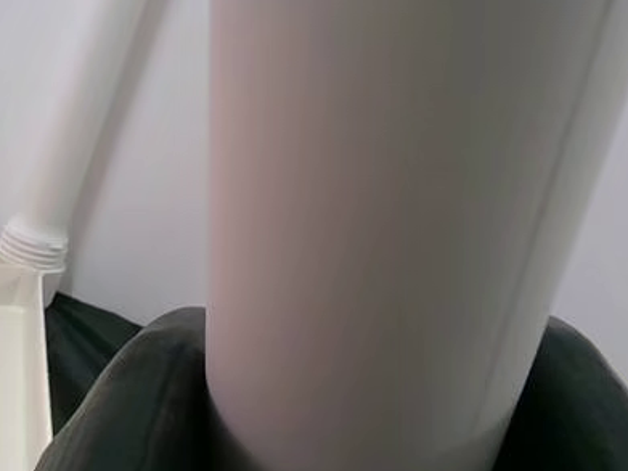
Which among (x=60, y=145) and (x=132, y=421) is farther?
(x=60, y=145)

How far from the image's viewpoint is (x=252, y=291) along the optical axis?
0.194 ft

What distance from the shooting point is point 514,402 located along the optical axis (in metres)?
0.068

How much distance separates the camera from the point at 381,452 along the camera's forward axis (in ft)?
0.201

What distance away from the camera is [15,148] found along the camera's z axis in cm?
47.3

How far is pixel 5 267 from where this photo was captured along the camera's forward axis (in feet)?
1.513

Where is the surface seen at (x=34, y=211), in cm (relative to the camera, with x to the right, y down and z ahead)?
(-21.2, -1.8, 48.1)

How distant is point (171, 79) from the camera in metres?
0.475

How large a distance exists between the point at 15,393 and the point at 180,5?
0.938ft

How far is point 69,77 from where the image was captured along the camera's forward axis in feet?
1.510

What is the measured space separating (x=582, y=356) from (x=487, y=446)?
1.4 cm

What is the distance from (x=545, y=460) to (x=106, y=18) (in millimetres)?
460

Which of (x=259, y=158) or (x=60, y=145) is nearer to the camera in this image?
(x=259, y=158)

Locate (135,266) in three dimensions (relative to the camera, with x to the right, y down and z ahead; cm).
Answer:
(-14.1, 2.4, 50.2)

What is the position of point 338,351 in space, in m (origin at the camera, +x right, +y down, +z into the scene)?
(0.002, 0.010, 0.058)

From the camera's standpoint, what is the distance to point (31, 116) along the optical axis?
1.536 feet

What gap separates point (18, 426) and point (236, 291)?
1.026ft

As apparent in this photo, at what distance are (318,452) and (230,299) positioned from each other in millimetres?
17

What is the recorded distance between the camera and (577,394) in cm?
6.6
